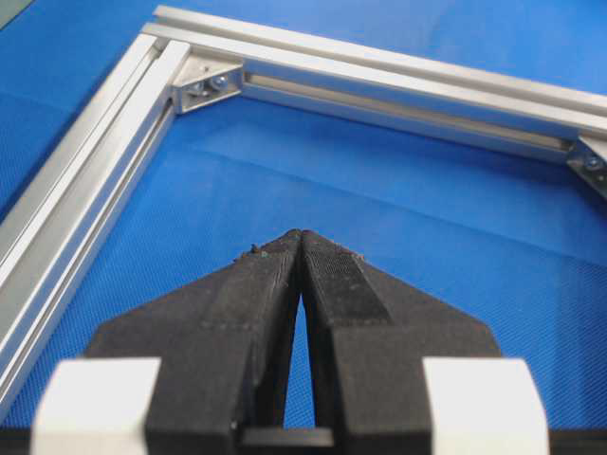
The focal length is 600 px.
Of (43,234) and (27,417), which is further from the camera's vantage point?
(43,234)

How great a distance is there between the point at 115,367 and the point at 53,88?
0.297m

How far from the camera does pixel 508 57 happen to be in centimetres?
37.9

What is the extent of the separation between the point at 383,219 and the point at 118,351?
8.87 inches

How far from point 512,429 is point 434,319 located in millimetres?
21

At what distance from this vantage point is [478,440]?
0.061 m

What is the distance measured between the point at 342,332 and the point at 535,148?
0.893 feet

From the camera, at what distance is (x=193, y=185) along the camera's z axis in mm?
292

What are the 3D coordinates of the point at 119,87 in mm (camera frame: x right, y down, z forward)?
(-85, -67, 297)

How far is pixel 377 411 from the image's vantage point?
63 mm

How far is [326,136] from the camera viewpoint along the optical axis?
321 mm

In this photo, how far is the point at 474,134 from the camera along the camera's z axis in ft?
1.038

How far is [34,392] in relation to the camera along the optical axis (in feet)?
0.729

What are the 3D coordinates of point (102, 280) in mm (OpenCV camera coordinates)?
(-80, 24, 255)

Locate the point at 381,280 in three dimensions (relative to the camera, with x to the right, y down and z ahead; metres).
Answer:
(0.015, 0.010, 0.102)

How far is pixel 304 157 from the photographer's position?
31.0 cm

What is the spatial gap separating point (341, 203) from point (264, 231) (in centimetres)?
4.2

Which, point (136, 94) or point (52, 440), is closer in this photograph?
point (52, 440)

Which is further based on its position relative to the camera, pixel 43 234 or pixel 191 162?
pixel 191 162

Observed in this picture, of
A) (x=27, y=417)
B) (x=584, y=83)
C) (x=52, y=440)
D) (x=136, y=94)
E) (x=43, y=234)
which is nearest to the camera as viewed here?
(x=52, y=440)

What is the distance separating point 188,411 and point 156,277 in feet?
0.660

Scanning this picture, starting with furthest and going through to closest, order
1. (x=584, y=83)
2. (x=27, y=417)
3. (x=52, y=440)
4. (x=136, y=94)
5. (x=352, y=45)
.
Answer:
(x=584, y=83), (x=352, y=45), (x=136, y=94), (x=27, y=417), (x=52, y=440)

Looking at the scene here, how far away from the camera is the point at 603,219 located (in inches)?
11.71
